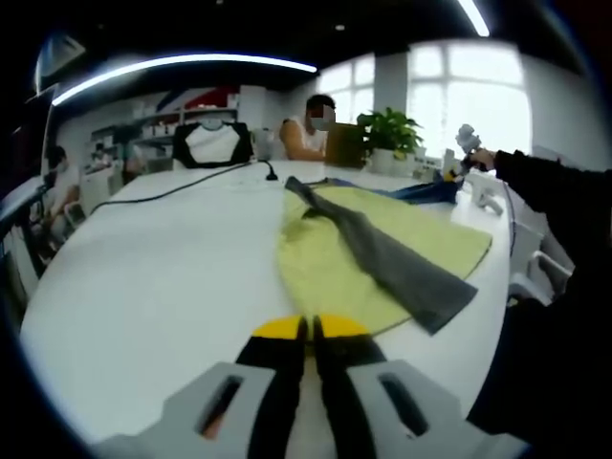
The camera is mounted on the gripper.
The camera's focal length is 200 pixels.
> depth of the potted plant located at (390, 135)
Its depth is about 87.1 centimeters.
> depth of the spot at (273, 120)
Its depth is about 477.2 centimeters.
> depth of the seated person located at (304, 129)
Its depth is about 131.2 centimeters.
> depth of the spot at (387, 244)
Its depth is about 21.8 centimeters.
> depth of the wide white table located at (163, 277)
Its depth is about 14.6 centimeters.
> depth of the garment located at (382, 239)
Its depth is about 23.3 centimeters.
